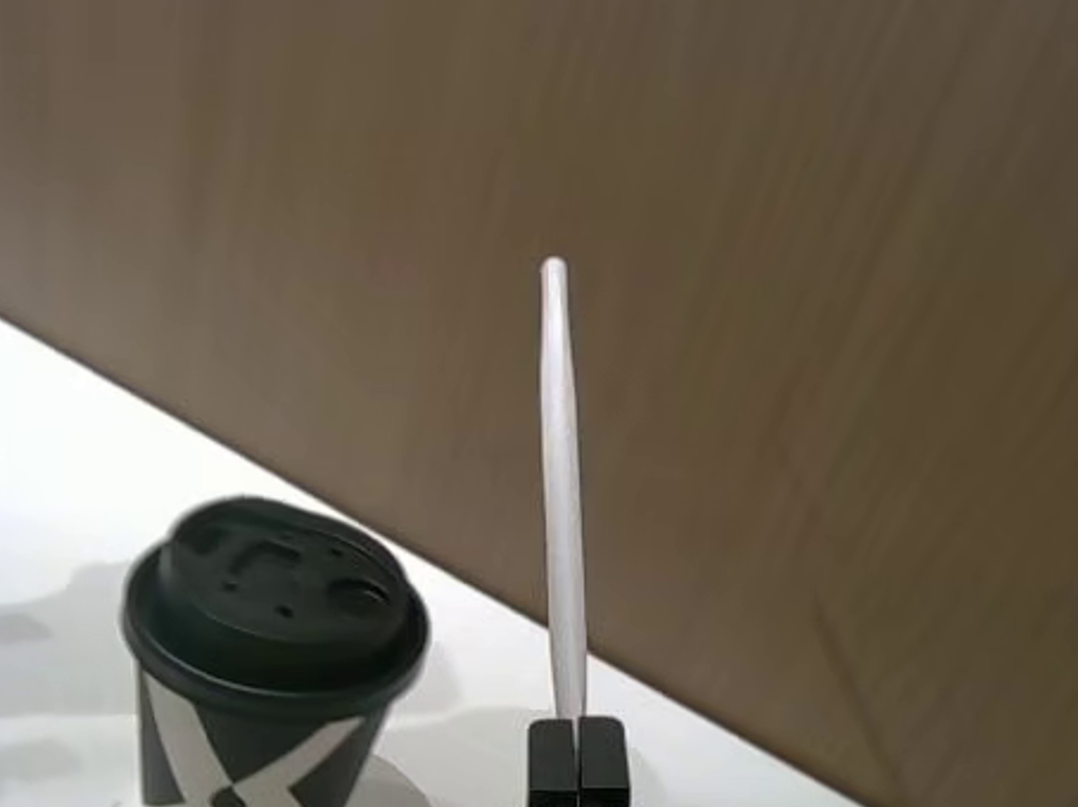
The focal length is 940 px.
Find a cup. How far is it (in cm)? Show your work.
Pixel: (276, 684)
Endpoints: (121, 618), (370, 752)
Size in the image = √((370 - 121)² + (752 - 618)²) = 283 px
True size ≈ 7.9 cm
Distance = focal length · true size / size in the image = 940 · 7.9 / 283 = 26.2 cm
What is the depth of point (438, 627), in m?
0.45
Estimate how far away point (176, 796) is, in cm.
26.8
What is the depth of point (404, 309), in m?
0.46
